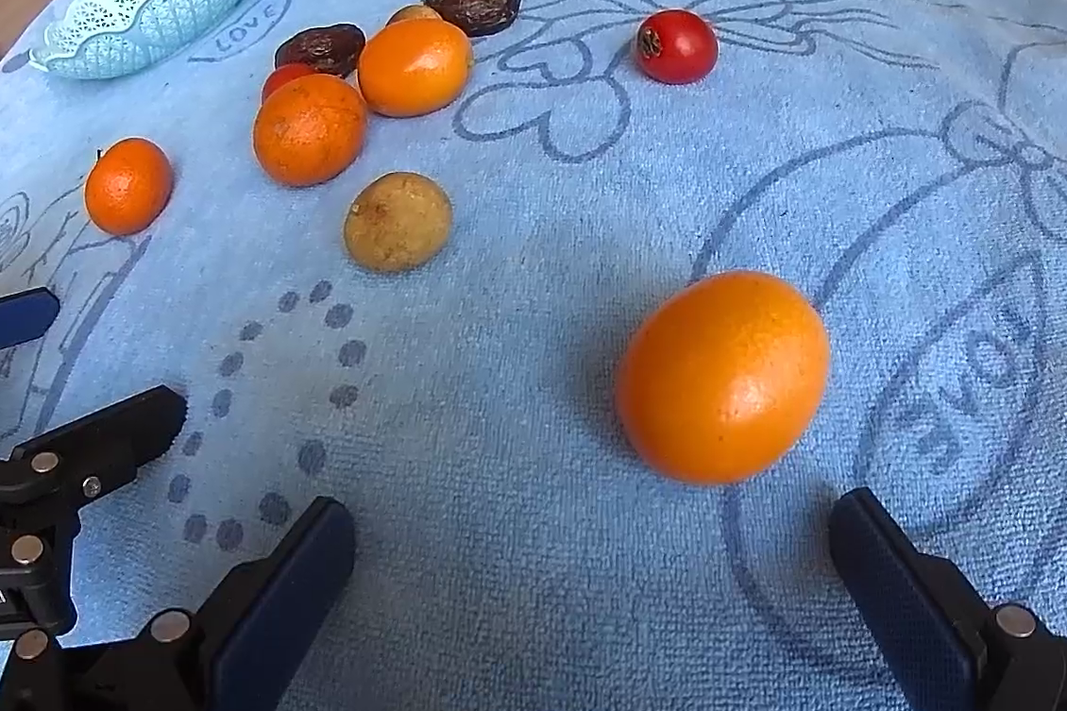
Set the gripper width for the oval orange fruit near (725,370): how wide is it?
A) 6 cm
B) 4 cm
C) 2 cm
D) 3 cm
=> B)
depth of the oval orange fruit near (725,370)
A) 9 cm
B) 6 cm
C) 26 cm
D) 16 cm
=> A)
